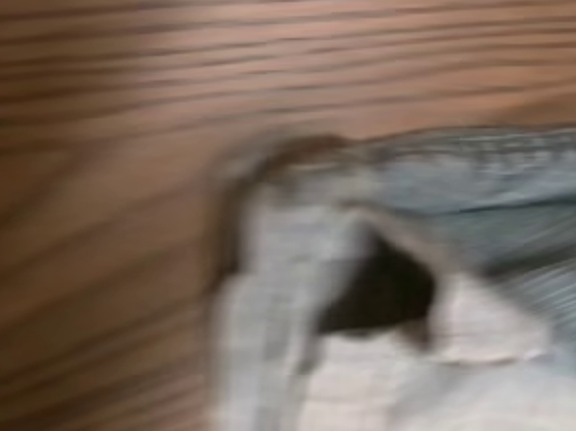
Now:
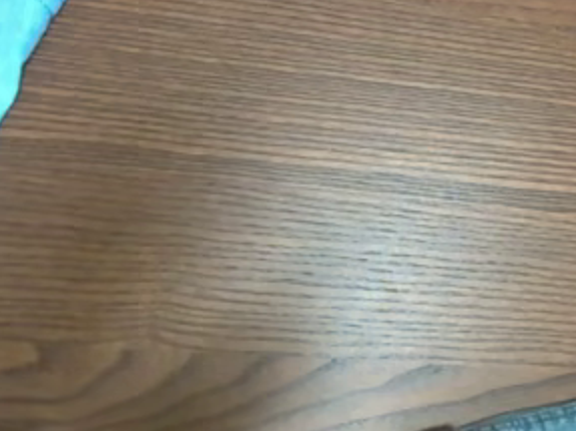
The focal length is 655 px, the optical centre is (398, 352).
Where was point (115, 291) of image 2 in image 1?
out of view
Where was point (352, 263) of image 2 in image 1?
out of view
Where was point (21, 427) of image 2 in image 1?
out of view
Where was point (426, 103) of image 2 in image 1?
out of view
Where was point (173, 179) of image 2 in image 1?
out of view
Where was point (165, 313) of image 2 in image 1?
out of view
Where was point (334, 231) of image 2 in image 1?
out of view
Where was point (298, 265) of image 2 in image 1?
out of view
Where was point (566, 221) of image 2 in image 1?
out of view
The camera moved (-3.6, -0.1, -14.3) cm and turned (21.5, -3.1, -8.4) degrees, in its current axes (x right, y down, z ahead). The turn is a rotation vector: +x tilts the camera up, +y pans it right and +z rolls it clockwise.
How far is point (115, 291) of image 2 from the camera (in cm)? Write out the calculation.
Same point in image 1: out of view, so can't triangulate
Estimated depth ≈ 29.2 cm
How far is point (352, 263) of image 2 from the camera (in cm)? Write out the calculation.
Same point in image 1: out of view, so can't triangulate
Estimated depth ≈ 31.5 cm
